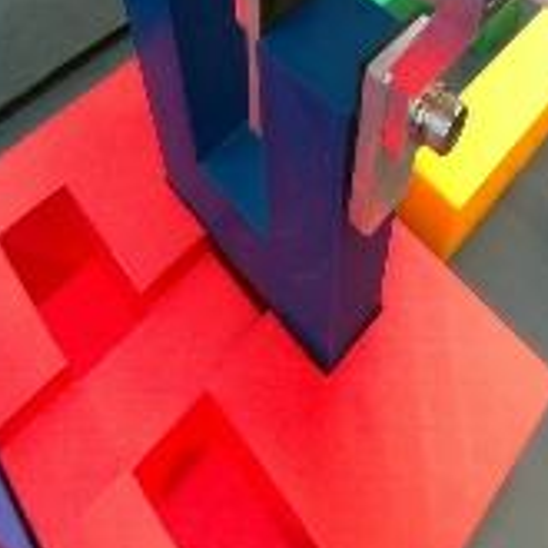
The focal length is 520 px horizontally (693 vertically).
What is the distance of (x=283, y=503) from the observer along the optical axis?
183 mm

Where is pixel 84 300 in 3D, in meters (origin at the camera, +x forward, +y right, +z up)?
(0.263, -0.094, -0.010)

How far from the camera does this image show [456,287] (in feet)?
0.688

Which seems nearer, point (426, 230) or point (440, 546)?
point (440, 546)

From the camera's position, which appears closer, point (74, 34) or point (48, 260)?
point (48, 260)

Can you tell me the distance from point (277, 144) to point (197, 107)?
0.174ft

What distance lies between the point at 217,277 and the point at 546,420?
161 mm

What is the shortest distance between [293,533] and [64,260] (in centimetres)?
15.1

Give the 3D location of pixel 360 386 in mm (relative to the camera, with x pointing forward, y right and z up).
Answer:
(193, 32, -31)

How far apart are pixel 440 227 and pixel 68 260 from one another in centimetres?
18.8

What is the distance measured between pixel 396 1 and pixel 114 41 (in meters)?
0.196

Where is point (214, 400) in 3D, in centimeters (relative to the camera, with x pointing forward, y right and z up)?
(19.5, -2.2, -3.5)

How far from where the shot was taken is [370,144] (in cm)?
12.2

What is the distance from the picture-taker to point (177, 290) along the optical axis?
0.225 m

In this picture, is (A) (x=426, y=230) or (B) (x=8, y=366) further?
(A) (x=426, y=230)

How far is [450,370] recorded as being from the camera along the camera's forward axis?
0.195 meters

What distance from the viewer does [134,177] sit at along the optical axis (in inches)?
9.43

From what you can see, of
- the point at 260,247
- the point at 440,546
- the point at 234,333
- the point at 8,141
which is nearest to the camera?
the point at 440,546

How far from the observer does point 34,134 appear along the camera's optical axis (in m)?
0.252

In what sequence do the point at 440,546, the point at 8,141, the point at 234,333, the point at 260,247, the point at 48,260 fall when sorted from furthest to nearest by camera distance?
the point at 8,141 → the point at 48,260 → the point at 234,333 → the point at 260,247 → the point at 440,546

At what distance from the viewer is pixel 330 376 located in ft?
0.641

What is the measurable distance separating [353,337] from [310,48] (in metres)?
0.092

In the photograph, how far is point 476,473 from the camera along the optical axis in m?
0.178
